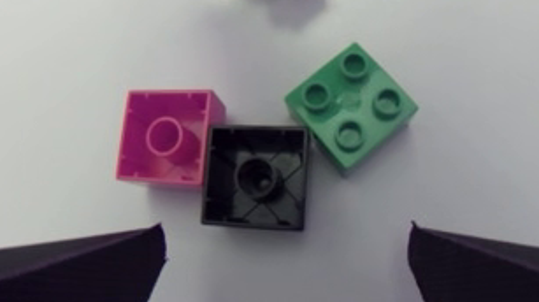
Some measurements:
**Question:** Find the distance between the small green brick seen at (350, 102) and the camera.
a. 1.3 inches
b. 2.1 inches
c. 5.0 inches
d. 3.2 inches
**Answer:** c

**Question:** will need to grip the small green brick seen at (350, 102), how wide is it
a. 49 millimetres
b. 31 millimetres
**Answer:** b

